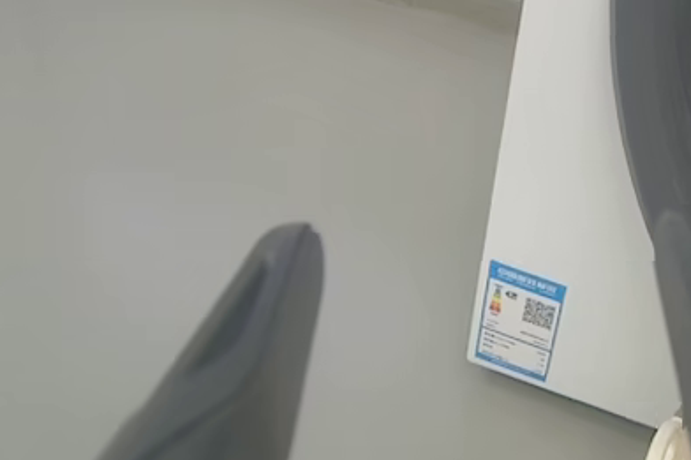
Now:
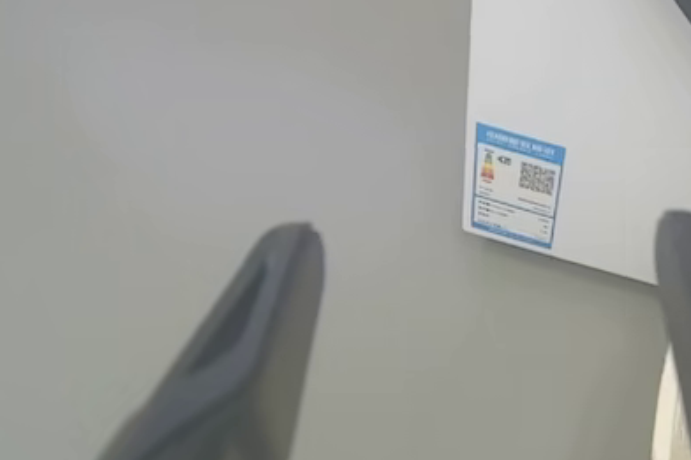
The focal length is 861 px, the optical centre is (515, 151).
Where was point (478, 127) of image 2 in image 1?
[491, 265]
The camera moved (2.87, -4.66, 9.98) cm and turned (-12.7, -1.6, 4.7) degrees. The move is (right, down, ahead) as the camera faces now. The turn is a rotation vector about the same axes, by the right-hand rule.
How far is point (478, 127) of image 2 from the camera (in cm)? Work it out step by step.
Same point in image 1: (491, 265)
Lens distortion: small
Without the rotation = (491, 265) rotated by (12.7, 1.6, -4.7) degrees = (517, 74)
Shift in y = 74 - 127 = -53 px
Pixels from centre = 74 - 151 = -77 px
Depth = (focal length * move down - pixels from centre * move ahead) / shift = (861 * (-4.66) - (-77) * 9.98) / (-53) = (-4012.26 - (-768.46)) / (-53) = -3243.8 / (-53) = 61.2 cm
